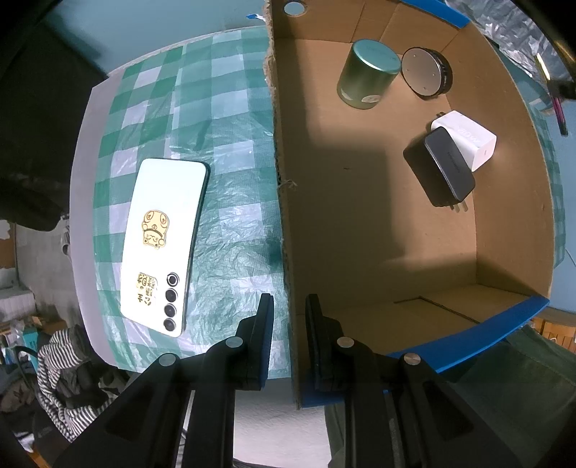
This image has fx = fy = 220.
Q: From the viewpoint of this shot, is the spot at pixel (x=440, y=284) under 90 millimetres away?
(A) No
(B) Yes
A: A
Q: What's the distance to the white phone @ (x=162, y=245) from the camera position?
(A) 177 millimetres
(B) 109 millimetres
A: A
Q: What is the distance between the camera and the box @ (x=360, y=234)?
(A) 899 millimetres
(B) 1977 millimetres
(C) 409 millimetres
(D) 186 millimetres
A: D
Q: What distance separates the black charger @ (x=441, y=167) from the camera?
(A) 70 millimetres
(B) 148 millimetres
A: B
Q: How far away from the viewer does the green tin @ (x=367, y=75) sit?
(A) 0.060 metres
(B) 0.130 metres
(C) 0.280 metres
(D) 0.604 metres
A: B
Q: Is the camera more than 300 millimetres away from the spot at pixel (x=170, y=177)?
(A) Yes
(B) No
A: B
